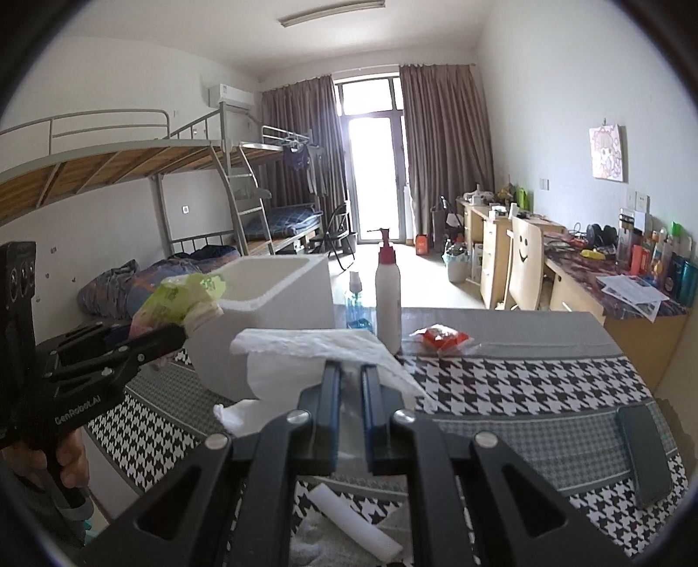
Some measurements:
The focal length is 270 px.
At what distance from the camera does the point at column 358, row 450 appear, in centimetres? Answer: about 10.2 centimetres
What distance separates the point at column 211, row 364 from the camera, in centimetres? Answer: about 31.0 centimetres
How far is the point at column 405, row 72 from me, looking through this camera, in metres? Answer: about 2.628 metres
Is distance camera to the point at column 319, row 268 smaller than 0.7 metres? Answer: yes
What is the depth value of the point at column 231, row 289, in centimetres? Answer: about 39.5 centimetres
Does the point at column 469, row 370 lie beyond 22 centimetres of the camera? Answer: yes
